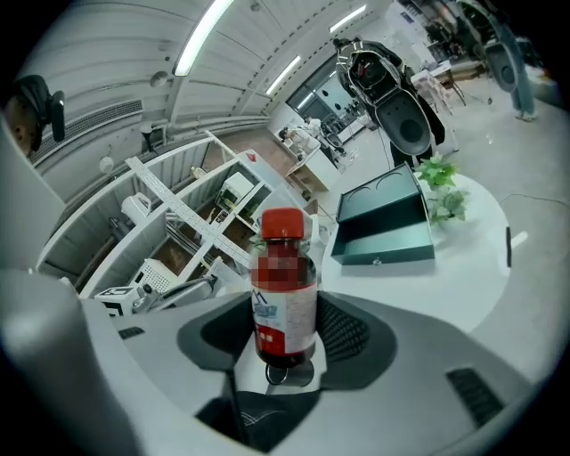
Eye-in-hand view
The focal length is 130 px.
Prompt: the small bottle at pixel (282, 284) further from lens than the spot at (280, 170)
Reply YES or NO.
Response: NO

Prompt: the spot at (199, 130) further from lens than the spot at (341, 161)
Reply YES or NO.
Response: NO

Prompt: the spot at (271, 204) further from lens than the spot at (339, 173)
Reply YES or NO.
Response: NO

